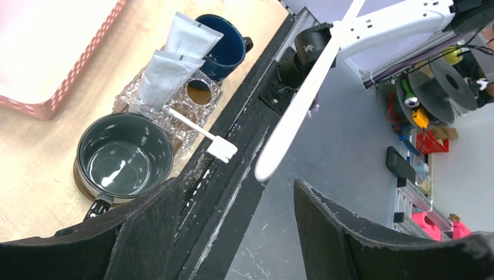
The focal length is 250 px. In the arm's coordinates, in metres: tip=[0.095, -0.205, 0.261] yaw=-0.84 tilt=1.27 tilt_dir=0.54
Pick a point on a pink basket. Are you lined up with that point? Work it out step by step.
Pink basket: pixel (42, 110)
Spot straight below the gripper: (146, 215)
Offset right in the picture: about -0.138 m
Offset up in the picture: about 0.102 m
Picture right, in the arm's axes = (cos(yaw), sin(yaw)) = (cos(-0.84), sin(-0.84)) = (0.667, -0.745)
Picture up, in the arm's axes = (-sin(yaw), cos(yaw)) = (0.745, 0.667)
Move = offset right * picture right + offset up * picture up = -0.138 * (0.667, -0.745) + 0.102 * (0.745, 0.667) = (-0.016, 0.171) m
Target = tip + move = (0.095, -0.205) + (-0.016, 0.171) = (0.079, -0.034) m
Distance to move = sqrt((-0.016)^2 + 0.171^2) = 0.172 m
Lined up (within 0.02 m)? 0.172 >= 0.02, so no
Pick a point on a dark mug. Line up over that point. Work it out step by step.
Dark mug: pixel (124, 160)
Spot straight below the gripper: (146, 215)
Offset right in the picture: about -0.044 m
Offset up in the picture: about 0.065 m
Picture right, in the arm's axes = (cos(yaw), sin(yaw)) = (cos(-0.84), sin(-0.84)) = (0.667, -0.745)
Picture up, in the arm's axes = (-sin(yaw), cos(yaw)) = (0.745, 0.667)
Move = offset right * picture right + offset up * picture up = -0.044 * (0.667, -0.745) + 0.065 * (0.745, 0.667) = (0.019, 0.076) m
Target = tip + move = (0.095, -0.205) + (0.019, 0.076) = (0.114, -0.129) m
Distance to move = sqrt(0.019^2 + 0.076^2) = 0.078 m
Already lined up (within 0.02 m)? 0.078 >= 0.02, so no
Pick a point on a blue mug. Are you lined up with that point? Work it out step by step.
Blue mug: pixel (225, 56)
Spot straight below the gripper: (146, 215)
Offset right in the picture: about 0.077 m
Offset up in the picture: about 0.260 m
Picture right, in the arm's axes = (cos(yaw), sin(yaw)) = (cos(-0.84), sin(-0.84)) = (0.667, -0.745)
Picture up, in the arm's axes = (-sin(yaw), cos(yaw)) = (0.745, 0.667)
Move = offset right * picture right + offset up * picture up = 0.077 * (0.667, -0.745) + 0.260 * (0.745, 0.667) = (0.245, 0.116) m
Target = tip + move = (0.095, -0.205) + (0.245, 0.116) = (0.340, -0.089) m
Distance to move = sqrt(0.245^2 + 0.116^2) = 0.271 m
Lined up (within 0.02 m)? 0.271 >= 0.02, so no
